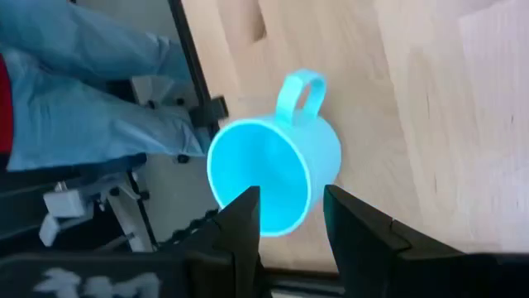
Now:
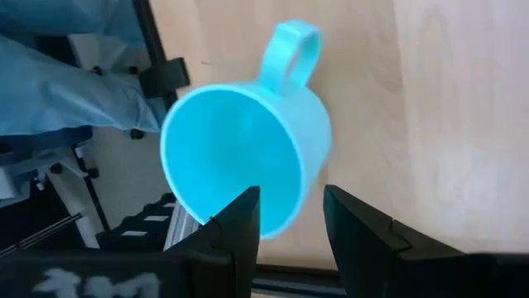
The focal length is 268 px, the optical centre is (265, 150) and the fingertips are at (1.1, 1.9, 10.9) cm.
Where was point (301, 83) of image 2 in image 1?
[313, 113]
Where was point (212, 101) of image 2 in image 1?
[243, 132]
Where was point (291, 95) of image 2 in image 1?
[302, 125]
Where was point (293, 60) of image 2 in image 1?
[298, 101]
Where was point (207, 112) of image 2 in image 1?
[240, 139]
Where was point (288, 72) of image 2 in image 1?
[296, 109]
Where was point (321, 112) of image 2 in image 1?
[330, 135]
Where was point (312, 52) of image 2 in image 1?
[318, 92]
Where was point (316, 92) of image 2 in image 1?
[326, 119]
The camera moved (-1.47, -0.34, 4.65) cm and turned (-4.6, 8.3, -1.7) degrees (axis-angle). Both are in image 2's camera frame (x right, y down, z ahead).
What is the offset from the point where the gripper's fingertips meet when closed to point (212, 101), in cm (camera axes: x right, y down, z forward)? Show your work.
Match in image 1: (243, 132)
Lens distortion: small
Without the rotation = (243, 132) rotated by (4.6, -8.3, 1.7) degrees = (204, 108)
Shift in x = 204 − 212 = -8 px, too small to triangulate
Depth ≈ 14.5 cm
Right of the camera = (x − centre x) × depth / focal length = (212 − 265) × 14.5 / 268 = -2.9 cm
Down from the camera = (y − centre y) × depth / focal length = (101 − 150) × 14.5 / 268 = -2.7 cm
Offset = (right, down, depth) − fingertips = (-2.9, -2.7, 14.5) − (1.1, 1.9, 10.9) = (-4.0, -4.6, 3.6) cm
Would the fingertips close on that exact spot? no
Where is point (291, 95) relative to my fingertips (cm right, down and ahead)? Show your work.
Match in image 1: (302, 125)
Lens distortion: small
Without the rotation = (302, 125) rotated by (4.6, -8.3, 1.7) degrees = (264, 104)
Shift in x = 264 − 291 = -27 px
Pixels from centre = 264 − 265 = -1 px
Depth = (focal length × move right − pixels from centre × move ahead) / shift = (268 × (-1.47) − (-1) × 4.65) / (-27) = (-393.96 − (-4.65)) / (-27) = -389.31 / (-27) = 14.4 cm
Right of the camera = (x − centre x) × depth / focal length = (291 − 265) × 14.4 / 268 = 1.4 cm
Down from the camera = (y − centre y) × depth / focal length = (95 − 150) × 14.4 / 268 = -3.0 cm
Offset = (right, down, depth) − fingertips = (1.4, -3.0, 14.4) − (1.1, 1.9, 10.9) = (0.3, -4.9, 3.5) cm
Would the fingertips close on that exact spot? no
